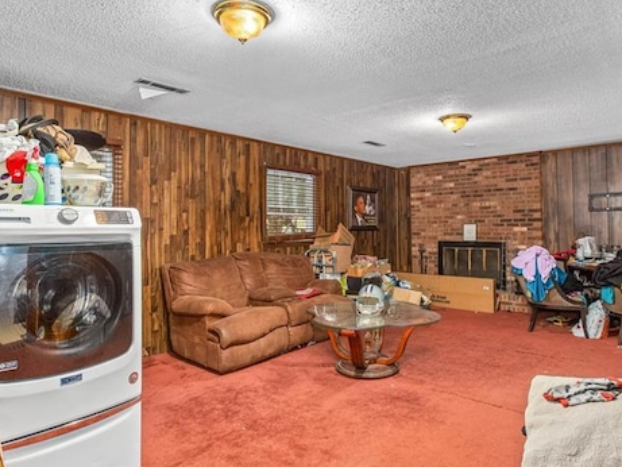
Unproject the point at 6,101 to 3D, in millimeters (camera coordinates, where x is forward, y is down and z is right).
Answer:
(3330, -995, -2288)

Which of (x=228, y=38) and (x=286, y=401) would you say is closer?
(x=228, y=38)

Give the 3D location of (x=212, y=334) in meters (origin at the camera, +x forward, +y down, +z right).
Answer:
(3.54, 0.82, -0.79)

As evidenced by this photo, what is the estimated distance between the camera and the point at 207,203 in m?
4.56

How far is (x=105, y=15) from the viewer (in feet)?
7.10

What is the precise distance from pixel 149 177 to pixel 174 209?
1.30ft

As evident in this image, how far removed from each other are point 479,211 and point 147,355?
492 cm

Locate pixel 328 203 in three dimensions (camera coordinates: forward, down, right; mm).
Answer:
(6045, -437, 264)

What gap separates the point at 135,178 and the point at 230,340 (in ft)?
5.75

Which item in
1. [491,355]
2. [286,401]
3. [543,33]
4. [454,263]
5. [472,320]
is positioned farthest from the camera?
[454,263]

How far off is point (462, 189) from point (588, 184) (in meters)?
1.74

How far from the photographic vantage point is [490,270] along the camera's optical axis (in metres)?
6.21

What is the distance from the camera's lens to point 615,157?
16.9 ft

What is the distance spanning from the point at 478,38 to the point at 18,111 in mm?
3363

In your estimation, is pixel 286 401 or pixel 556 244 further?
pixel 556 244

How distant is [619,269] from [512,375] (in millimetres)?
1705

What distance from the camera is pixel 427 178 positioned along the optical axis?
6.98 meters

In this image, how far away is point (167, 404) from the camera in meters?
2.98

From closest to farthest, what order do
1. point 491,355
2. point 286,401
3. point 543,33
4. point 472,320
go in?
point 543,33 → point 286,401 → point 491,355 → point 472,320

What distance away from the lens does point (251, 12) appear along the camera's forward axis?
2.02 meters

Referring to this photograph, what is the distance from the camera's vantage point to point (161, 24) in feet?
7.38

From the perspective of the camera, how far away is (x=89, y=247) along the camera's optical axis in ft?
6.70

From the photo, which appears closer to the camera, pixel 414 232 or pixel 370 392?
pixel 370 392
